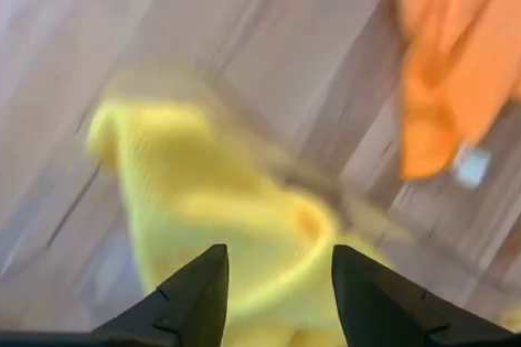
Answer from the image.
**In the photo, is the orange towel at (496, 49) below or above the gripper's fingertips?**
above

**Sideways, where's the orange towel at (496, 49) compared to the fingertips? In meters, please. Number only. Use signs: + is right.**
0.153

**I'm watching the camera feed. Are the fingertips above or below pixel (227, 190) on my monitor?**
below

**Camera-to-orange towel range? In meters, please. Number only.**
0.237

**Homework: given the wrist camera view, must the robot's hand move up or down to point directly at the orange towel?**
up

